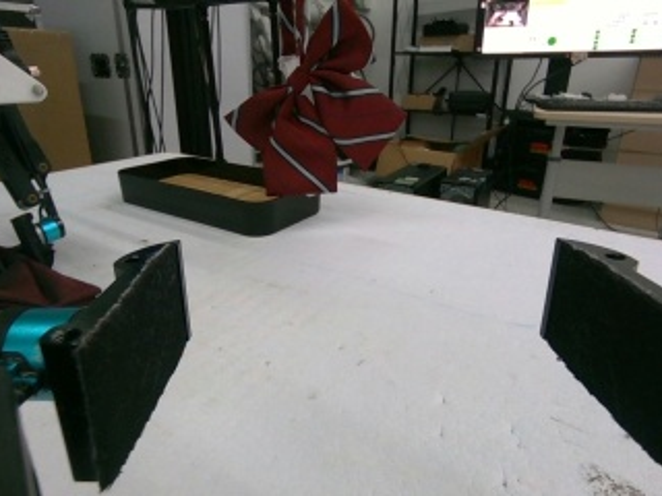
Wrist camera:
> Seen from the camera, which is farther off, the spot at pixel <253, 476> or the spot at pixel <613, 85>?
spot at pixel <613, 85>
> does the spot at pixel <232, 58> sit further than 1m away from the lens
Yes.
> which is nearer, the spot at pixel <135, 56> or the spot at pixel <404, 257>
spot at pixel <404, 257>
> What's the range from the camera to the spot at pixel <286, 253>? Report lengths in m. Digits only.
0.340
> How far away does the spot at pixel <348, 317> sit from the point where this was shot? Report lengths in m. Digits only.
0.256
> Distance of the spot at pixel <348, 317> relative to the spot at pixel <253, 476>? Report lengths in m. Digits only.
0.113
